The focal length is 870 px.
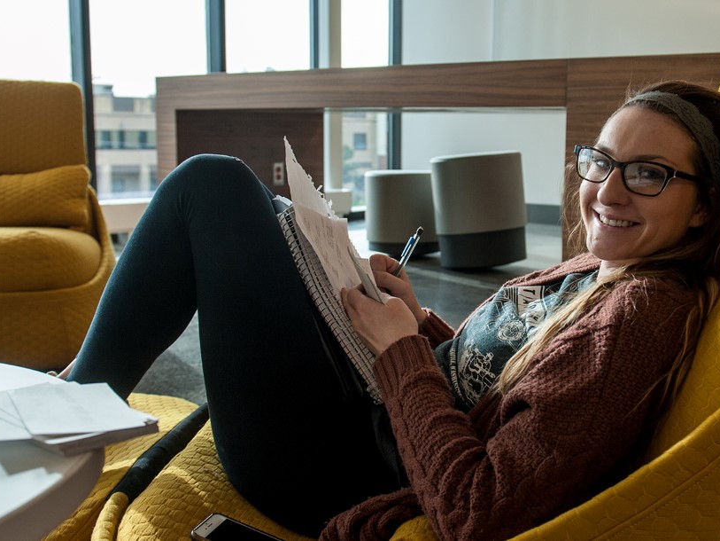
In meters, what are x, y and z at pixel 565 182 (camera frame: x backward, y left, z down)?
(-1.49, -0.36, -0.15)

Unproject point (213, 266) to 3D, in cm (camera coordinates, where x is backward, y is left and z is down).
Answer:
(-107, 17, 0)

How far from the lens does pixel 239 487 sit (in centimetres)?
109

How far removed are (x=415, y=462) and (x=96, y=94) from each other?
4.27 metres

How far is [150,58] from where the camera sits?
4974 mm

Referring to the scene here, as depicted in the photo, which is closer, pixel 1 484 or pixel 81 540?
pixel 1 484

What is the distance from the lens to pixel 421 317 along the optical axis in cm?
127

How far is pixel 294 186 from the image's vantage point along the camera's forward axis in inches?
40.3

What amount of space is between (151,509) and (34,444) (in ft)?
0.75

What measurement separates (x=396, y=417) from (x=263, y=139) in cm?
337

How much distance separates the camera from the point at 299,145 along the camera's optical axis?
439cm

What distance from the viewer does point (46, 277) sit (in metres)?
2.45

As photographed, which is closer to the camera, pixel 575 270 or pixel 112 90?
pixel 575 270

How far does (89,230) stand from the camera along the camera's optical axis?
2.88 m

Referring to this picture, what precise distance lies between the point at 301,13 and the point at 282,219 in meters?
5.10

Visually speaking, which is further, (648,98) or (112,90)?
(112,90)

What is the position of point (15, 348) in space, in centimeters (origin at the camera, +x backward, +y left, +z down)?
(-243, 91, 21)

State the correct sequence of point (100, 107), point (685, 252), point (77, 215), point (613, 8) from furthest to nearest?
point (613, 8), point (100, 107), point (77, 215), point (685, 252)

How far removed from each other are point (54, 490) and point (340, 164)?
562cm

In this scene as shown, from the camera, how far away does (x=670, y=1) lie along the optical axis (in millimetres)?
5494

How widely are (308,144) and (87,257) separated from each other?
2.00 metres

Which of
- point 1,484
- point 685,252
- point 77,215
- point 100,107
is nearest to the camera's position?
point 1,484

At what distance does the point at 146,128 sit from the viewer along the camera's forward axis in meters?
5.03
